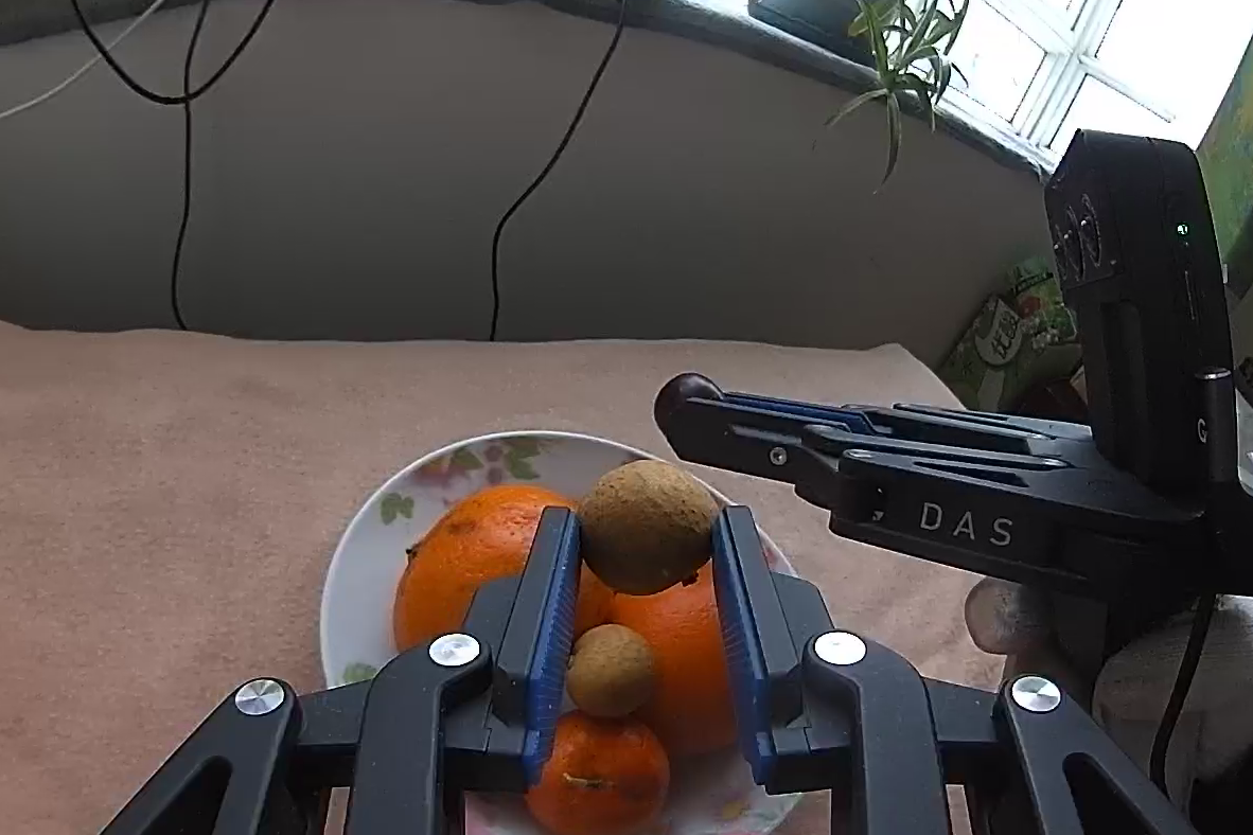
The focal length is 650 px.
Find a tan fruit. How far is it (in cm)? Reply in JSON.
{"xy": [647, 526], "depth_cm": 11.8}
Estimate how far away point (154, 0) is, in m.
0.251
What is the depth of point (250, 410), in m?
0.250
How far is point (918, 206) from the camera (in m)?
0.641
